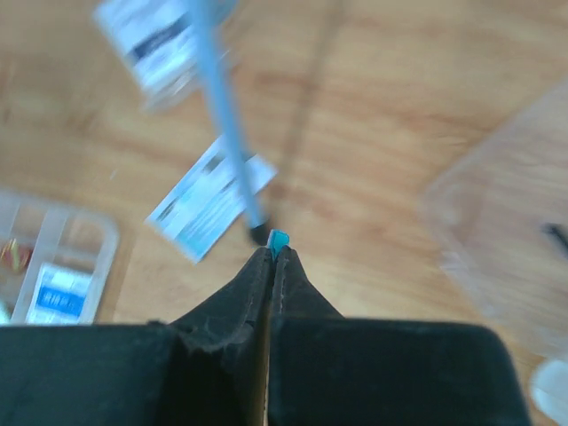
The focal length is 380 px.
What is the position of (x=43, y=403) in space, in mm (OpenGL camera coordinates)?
(-19, -15, -30)

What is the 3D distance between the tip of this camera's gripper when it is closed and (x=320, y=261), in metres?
0.179

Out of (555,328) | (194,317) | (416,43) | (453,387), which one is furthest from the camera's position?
(416,43)

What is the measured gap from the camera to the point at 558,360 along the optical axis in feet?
1.012

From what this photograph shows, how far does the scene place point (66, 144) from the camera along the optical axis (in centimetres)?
34.1

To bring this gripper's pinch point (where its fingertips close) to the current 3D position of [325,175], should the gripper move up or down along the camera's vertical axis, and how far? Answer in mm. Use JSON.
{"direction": "up", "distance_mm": 50}

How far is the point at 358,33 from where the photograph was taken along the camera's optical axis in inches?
13.77

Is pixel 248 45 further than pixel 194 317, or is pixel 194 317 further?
pixel 248 45

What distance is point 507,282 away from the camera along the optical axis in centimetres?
31.8

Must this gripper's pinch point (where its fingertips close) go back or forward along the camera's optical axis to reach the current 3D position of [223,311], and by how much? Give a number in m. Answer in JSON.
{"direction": "back", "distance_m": 0.065}

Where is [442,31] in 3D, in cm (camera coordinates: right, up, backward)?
(14.7, 16.8, -34.8)

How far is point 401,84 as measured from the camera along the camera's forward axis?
34.2 centimetres

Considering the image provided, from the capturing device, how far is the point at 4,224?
330 mm

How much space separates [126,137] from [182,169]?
0.060m

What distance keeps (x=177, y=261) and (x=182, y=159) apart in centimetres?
8.9

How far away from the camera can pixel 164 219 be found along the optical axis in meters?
0.327

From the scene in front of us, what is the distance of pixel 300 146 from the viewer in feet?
1.104

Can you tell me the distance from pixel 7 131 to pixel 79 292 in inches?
6.52

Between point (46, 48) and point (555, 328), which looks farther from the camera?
point (46, 48)

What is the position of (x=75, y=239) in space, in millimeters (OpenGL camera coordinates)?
(-180, -23, -328)

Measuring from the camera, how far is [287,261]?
0.125 metres

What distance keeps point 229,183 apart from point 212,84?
0.133 meters

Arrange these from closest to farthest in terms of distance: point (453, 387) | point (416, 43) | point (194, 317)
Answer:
point (453, 387) < point (194, 317) < point (416, 43)

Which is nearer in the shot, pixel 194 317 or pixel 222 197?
pixel 194 317

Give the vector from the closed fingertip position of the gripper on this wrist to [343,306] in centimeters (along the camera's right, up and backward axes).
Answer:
(5.5, -6.1, -16.8)

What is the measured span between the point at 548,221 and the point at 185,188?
315 millimetres

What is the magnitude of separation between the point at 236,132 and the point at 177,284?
0.155 metres
